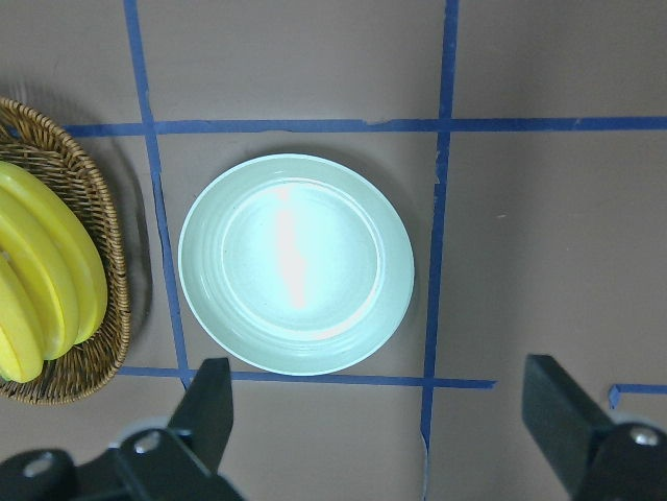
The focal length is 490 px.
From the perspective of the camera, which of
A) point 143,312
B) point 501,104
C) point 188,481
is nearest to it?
point 188,481

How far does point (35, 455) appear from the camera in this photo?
0.093 metres

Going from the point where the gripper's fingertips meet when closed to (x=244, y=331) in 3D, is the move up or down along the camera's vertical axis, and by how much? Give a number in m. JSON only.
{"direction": "down", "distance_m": 0.035}

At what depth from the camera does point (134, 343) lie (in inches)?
18.52

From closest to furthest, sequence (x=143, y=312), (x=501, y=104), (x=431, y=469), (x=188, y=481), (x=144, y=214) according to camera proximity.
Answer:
1. (x=188, y=481)
2. (x=501, y=104)
3. (x=144, y=214)
4. (x=143, y=312)
5. (x=431, y=469)

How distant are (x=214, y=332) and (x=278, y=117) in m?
0.193

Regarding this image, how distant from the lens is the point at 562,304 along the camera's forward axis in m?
0.420

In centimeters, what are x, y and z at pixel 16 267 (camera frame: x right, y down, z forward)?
(-23.8, 1.4, 35.5)

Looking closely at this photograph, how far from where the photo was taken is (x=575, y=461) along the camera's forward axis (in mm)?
112

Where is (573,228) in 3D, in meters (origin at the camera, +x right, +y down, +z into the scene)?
(0.189, -0.017, 0.397)

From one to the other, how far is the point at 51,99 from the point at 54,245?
4.78 inches

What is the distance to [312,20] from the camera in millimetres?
360

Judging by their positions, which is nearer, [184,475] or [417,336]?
[184,475]

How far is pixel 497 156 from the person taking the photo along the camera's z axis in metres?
0.382

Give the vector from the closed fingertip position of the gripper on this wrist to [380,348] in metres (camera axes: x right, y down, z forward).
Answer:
(0.025, 0.053, 0.291)

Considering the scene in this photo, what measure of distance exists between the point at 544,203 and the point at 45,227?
1.304 ft

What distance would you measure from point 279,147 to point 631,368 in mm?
367

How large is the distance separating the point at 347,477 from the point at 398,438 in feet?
0.244

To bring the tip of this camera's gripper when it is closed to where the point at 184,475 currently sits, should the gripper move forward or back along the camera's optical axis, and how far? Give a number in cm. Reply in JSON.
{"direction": "back", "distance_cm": 7.4}

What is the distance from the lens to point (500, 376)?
450 millimetres

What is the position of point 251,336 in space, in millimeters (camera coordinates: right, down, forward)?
(-81, 79, 440)

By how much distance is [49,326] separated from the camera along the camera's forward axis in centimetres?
37.6

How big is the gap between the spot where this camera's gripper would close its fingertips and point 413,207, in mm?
257

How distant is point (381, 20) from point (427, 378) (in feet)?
1.016

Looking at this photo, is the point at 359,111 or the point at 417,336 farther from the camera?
the point at 417,336

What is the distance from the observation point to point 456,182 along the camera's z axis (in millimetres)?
392
